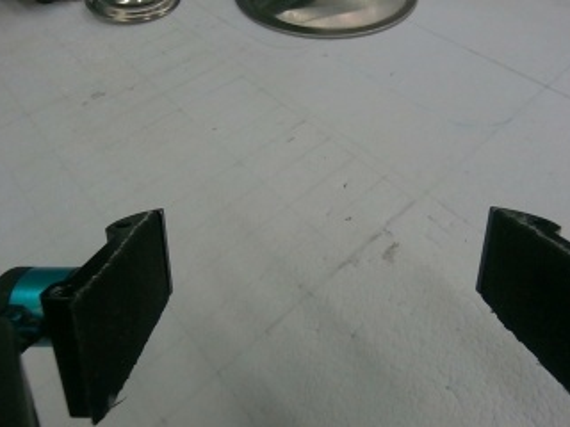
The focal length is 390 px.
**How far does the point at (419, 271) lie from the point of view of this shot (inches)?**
6.5 in

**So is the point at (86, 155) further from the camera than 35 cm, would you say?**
no

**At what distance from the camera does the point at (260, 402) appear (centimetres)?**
13.7 cm

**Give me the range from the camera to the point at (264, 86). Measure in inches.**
9.5 in

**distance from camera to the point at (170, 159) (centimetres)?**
20.6 cm

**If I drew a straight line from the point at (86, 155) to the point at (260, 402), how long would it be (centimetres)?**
15.7 cm

